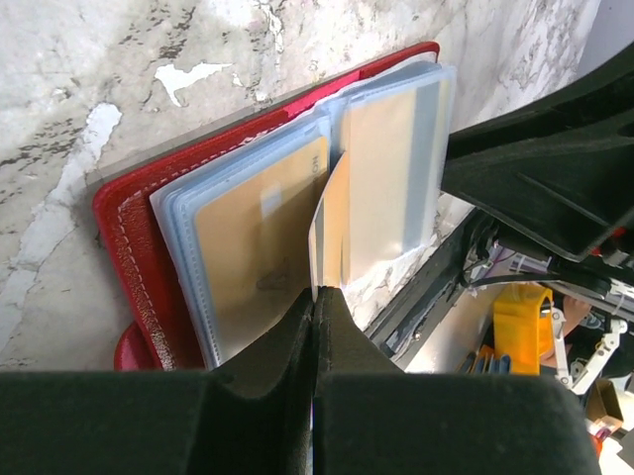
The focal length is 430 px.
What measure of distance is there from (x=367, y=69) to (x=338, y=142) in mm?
30

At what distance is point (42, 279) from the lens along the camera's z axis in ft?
0.300

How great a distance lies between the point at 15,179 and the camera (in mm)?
80

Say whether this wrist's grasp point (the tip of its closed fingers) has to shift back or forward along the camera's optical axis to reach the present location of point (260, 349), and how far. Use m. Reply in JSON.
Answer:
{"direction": "back", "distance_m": 0.059}

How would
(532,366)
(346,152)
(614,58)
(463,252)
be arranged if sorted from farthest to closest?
1. (532,366)
2. (463,252)
3. (614,58)
4. (346,152)

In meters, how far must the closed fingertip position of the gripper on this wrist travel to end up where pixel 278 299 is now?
0.014

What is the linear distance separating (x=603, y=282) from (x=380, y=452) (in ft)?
1.420

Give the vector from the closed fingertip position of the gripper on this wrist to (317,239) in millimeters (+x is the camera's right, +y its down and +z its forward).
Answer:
(0, -20, 3)

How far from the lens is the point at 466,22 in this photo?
21.3cm

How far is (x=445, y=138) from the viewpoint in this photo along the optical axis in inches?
7.25

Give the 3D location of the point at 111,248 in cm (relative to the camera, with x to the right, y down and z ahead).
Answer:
(-4.5, 0.3, 9.6)

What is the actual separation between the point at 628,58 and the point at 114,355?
0.227 m

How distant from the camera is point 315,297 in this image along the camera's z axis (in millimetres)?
130

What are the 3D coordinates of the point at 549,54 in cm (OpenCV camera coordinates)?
(22.0, -17.3, 39.4)

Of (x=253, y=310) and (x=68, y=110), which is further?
(x=253, y=310)

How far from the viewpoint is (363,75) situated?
15.2 centimetres

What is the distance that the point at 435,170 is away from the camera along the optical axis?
0.627ft

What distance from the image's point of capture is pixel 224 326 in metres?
0.125

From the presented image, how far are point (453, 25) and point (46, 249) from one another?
0.638ft

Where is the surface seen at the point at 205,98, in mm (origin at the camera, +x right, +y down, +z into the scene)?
(-27, -34, 107)

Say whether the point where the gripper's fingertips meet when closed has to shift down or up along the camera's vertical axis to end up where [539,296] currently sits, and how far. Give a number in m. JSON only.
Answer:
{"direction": "down", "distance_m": 0.084}

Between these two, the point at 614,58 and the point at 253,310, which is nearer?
the point at 253,310

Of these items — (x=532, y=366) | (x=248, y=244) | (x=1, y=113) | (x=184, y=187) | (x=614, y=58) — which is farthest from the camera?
(x=532, y=366)

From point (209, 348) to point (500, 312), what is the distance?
2.428ft

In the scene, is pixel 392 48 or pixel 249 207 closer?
pixel 249 207

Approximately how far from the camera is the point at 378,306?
0.271 meters

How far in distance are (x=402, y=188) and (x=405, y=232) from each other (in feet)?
0.085
